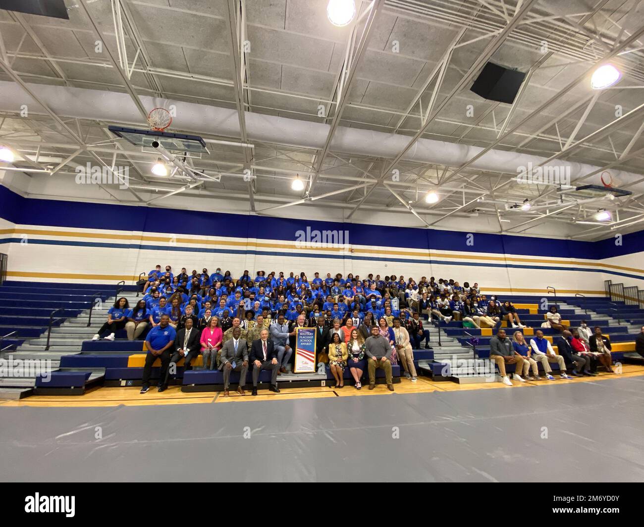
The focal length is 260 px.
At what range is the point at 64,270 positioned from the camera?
1158 cm

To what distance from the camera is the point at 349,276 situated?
12523mm

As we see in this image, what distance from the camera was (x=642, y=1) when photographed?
16.6 ft

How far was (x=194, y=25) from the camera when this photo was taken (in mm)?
5777

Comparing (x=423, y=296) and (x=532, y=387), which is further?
(x=423, y=296)

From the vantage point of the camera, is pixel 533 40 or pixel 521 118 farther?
pixel 521 118

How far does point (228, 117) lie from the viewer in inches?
274

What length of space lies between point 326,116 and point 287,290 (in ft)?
21.7

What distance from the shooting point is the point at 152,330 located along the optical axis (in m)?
5.95

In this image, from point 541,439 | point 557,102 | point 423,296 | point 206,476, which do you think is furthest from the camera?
point 423,296

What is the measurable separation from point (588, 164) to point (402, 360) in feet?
35.4

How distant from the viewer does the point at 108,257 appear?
12000 millimetres

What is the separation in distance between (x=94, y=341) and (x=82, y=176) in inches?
373

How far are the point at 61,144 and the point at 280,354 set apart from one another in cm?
986

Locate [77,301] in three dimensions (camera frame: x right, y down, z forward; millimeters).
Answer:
(-9362, 1458, 9805)

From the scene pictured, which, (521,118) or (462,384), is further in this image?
(521,118)

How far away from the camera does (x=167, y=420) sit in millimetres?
3877

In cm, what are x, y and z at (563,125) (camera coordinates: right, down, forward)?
(788, -450, 836)

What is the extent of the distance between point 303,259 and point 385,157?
704 cm

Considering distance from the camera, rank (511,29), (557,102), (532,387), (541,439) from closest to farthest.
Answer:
(541,439) → (511,29) → (532,387) → (557,102)

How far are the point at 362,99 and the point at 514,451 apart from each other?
863 centimetres

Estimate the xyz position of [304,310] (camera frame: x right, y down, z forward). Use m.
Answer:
(-0.59, 1.57, 8.67)

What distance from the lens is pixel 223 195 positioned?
13344 mm
